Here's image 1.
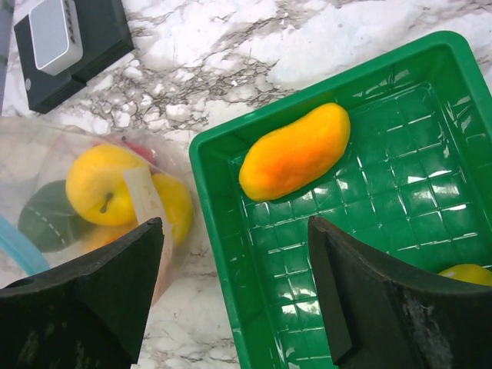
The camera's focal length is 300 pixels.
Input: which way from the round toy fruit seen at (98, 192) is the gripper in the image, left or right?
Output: right
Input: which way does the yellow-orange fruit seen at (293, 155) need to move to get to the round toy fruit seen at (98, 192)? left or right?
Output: left
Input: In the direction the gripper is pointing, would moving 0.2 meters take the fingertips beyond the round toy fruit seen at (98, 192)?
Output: yes
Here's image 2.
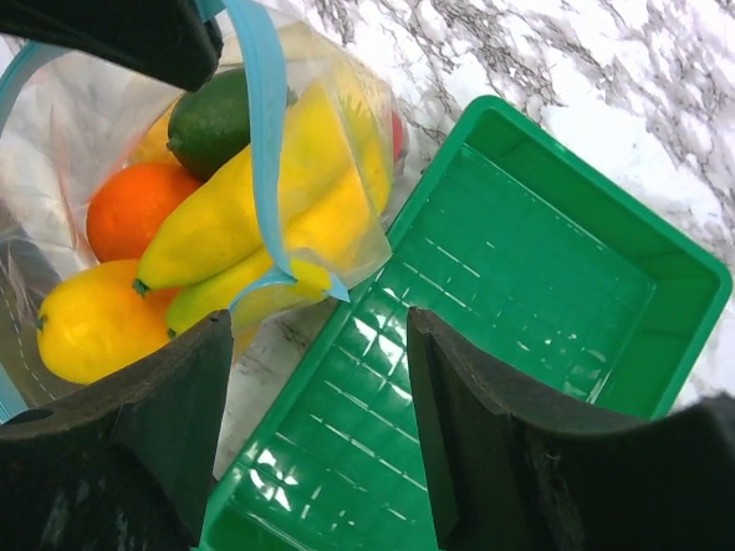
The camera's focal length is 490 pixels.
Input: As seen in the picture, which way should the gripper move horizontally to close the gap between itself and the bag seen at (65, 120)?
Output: left
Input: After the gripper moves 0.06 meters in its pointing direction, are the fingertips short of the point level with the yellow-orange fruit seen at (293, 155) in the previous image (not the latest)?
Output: yes
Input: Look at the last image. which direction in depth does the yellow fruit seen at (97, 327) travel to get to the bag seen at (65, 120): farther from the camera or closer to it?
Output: farther
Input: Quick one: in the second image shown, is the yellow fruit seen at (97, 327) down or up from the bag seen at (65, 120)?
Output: down
